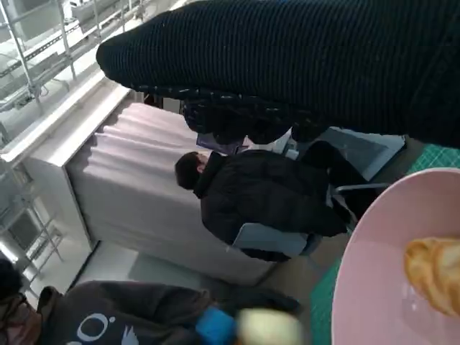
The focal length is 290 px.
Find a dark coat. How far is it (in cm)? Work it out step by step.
Location: (254, 186)
Edges: (201, 200), (326, 189)
Apparent size = √((326 − 201)² + (200 − 189)²) = 125 px
Real size ≈ 55.7 cm
Distance from the camera = focal length × real size ÷ apparent size = 290 × 55.7 ÷ 125 = 129.2 cm
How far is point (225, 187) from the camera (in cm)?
124.4
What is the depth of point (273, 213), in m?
1.159
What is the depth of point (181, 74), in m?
0.079
